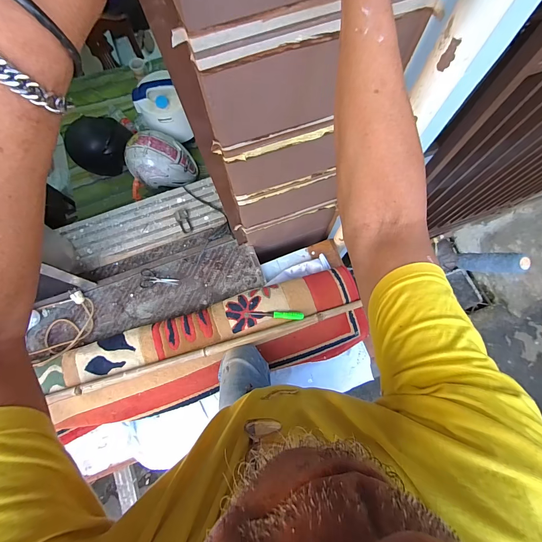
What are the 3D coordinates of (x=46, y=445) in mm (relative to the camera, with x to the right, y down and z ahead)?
(-150, 116, 191)

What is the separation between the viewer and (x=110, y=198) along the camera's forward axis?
149.7 centimetres

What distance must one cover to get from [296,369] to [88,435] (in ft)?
2.347

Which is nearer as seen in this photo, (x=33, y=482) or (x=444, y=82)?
(x=33, y=482)

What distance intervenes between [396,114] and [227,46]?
0.836 ft

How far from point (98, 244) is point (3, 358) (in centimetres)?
104.8

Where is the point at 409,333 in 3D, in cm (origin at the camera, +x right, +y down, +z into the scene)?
(11.2, 5.0, 23.2)

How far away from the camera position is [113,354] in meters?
0.898

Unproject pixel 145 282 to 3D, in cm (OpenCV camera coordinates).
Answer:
(-46.5, 4.3, 106.8)

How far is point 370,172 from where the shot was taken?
0.915 ft

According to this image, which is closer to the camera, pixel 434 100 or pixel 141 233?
pixel 434 100

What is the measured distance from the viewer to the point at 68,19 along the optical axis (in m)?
0.173

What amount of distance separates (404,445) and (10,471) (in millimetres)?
247

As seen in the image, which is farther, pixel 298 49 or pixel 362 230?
pixel 298 49

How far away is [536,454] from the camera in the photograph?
0.167 metres

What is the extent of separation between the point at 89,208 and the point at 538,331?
9.516 feet

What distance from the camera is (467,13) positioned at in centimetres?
35.0

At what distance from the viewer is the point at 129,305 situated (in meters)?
1.039

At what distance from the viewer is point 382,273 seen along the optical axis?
0.266m

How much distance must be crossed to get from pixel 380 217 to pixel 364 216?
15 mm

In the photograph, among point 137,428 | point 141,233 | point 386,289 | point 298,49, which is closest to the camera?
point 386,289

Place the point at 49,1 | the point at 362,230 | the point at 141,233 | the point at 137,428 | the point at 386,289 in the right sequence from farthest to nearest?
the point at 141,233 → the point at 137,428 → the point at 362,230 → the point at 386,289 → the point at 49,1

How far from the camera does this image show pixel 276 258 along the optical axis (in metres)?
1.120
